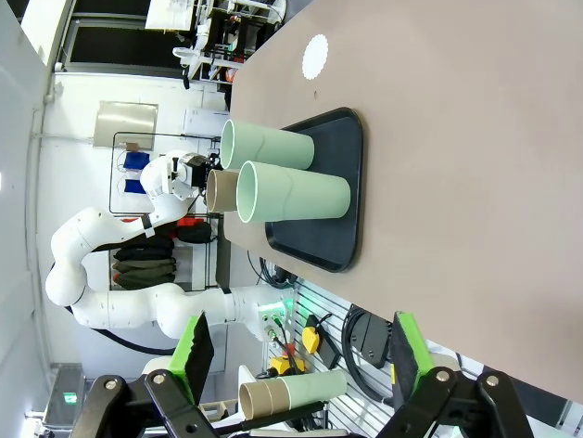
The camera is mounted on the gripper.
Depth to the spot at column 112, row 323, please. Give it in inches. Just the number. 34
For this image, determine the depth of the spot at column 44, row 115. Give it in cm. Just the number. 333
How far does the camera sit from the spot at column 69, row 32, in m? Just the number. 3.37
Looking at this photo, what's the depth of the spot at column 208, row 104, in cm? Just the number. 419
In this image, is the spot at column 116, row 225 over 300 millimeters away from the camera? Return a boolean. True
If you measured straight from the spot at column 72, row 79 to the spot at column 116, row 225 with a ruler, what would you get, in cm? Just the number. 400
